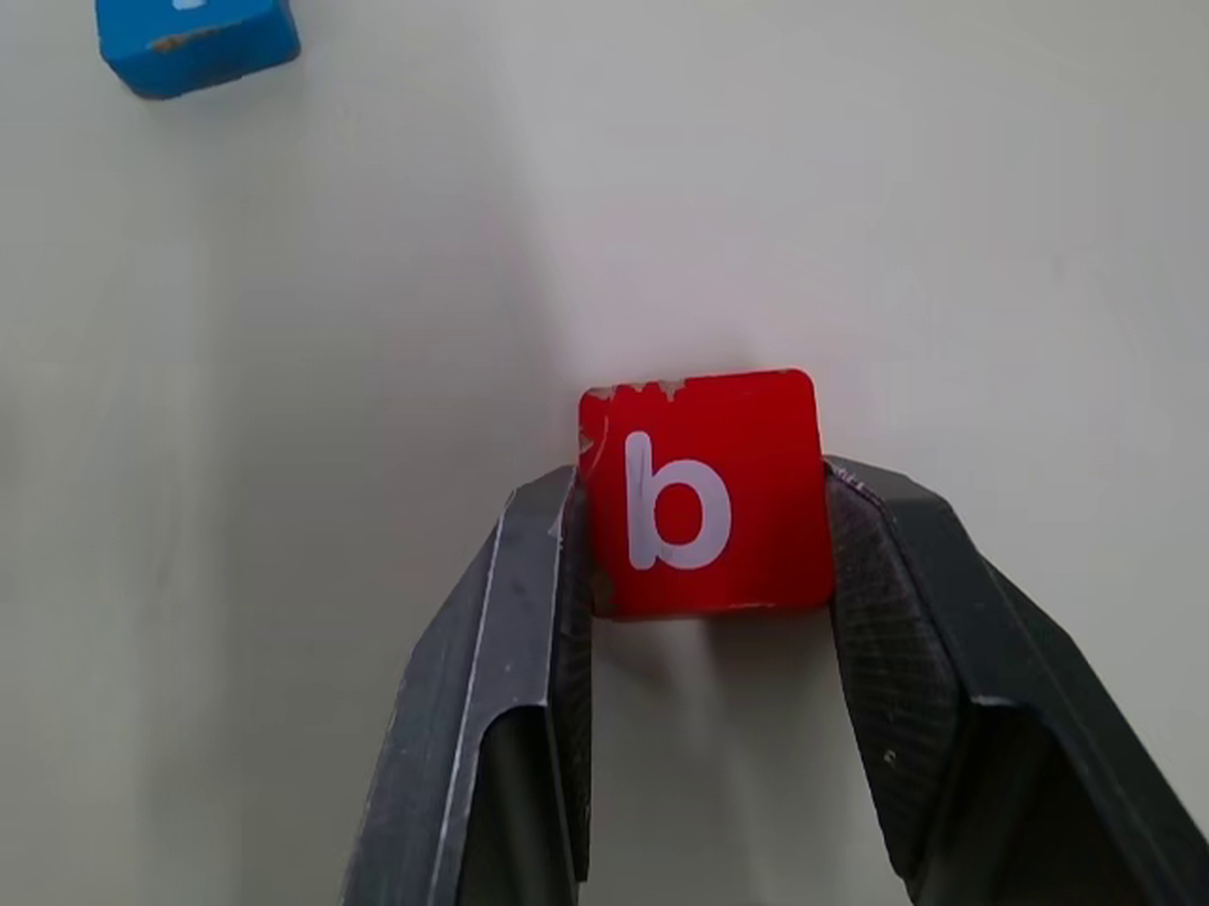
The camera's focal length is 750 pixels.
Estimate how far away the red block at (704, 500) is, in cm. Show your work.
Physical span ≈ 3.0 cm
Endpoints: (693, 380), (716, 611)
Apparent span = √((716 − 693)² + (611 − 380)²) = 232 px
Depth = focal length × physical span / apparent span = 750 × 3.0 / 232 = 9.7 cm
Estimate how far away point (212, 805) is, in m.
0.10
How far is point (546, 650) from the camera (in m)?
0.07
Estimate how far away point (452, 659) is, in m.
0.07
